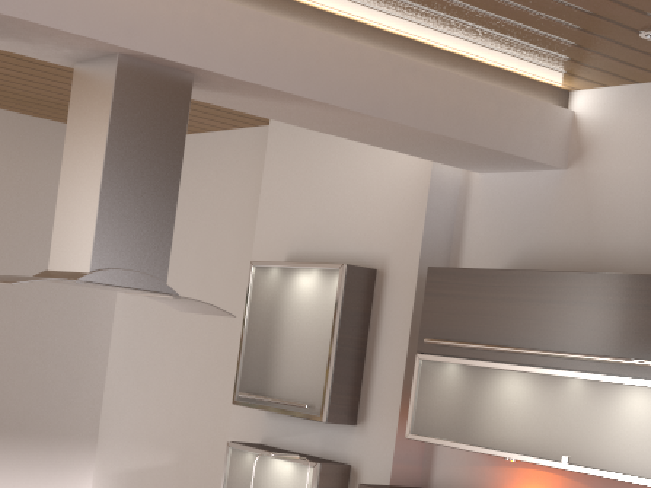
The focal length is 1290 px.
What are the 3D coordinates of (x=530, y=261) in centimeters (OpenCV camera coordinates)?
(71, 6, 457)

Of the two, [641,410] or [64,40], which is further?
[641,410]

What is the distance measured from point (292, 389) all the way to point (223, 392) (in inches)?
37.6

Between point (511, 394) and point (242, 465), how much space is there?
144cm

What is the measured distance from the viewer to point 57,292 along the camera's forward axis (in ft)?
21.4

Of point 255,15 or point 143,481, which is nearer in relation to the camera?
point 255,15

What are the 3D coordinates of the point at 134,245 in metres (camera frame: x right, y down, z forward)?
(-0.52, 0.00, 3.54)

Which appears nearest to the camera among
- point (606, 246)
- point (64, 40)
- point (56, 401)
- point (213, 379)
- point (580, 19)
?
point (64, 40)

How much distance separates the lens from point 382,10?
382 centimetres

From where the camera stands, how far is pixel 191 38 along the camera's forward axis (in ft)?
11.7

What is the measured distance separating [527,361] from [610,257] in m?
0.49

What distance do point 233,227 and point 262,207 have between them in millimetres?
447

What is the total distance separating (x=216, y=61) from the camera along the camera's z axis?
3.61 metres

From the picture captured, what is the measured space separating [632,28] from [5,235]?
3632 millimetres

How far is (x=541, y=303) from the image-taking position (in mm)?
4083

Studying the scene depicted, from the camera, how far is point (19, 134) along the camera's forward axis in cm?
640

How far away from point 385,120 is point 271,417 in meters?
1.75

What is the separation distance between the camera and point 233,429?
5.51m

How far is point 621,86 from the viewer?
173 inches

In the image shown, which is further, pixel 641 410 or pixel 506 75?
pixel 506 75

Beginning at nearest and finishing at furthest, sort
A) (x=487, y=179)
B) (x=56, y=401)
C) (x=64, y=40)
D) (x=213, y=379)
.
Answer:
(x=64, y=40), (x=487, y=179), (x=213, y=379), (x=56, y=401)

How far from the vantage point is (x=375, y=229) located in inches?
197

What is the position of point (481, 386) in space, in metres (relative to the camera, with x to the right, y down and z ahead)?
(0.50, 0.46, 4.23)
